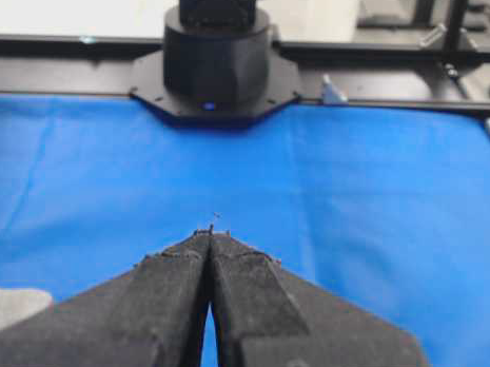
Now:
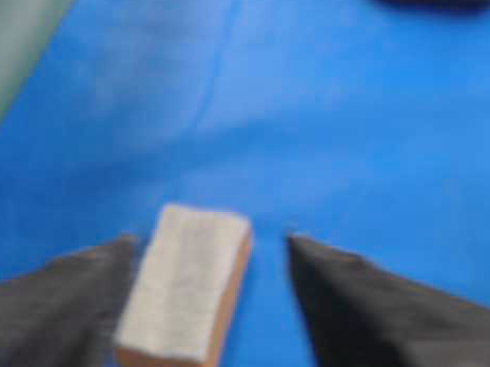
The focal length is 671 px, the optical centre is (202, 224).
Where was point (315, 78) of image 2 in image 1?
[117, 183]
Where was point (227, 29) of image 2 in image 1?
[40, 149]
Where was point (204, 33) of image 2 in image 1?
[20, 153]
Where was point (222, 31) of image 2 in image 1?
[36, 151]
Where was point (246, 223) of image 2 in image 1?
[50, 293]
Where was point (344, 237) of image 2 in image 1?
hidden
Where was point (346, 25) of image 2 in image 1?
[142, 142]
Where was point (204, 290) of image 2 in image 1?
hidden
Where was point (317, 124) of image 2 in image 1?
[118, 219]
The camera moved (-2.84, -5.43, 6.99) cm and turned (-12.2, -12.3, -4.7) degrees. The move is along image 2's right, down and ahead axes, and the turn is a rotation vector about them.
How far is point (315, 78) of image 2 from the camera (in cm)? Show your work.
Same point in image 1: (117, 183)
Lens distortion: small
With the camera's turn undone = (117, 183) rotated by (12.2, 12.3, 4.7) degrees = (271, 34)
Disparity in x = 271 - 315 = -44 px
Pixels from centre = 271 - 202 = 69 px
Depth = (focal length * move right - pixels from centre * move ahead) / disparity = (671 * (-2.84) - 69 * 6.99) / (-44) = (-1905.64 - 482.31) / (-44) = -2387.95 / (-44) = 54.3 cm
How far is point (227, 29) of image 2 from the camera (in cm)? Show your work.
Same point in image 1: (40, 149)
Lens distortion: small
With the camera's turn undone = (40, 149) rotated by (12.2, 12.3, 4.7) degrees = (196, -5)
Disparity in y = -5 - 29 = -34 px
Pixels from centre = -5 - 224 = -229 px
Depth = (focal length * move down - pixels from centre * move ahead) / disparity = (671 * (-5.43) - (-229) * 6.99) / (-34) = (-3643.53 - (-1600.71)) / (-34) = -2042.82 / (-34) = 60.1 cm
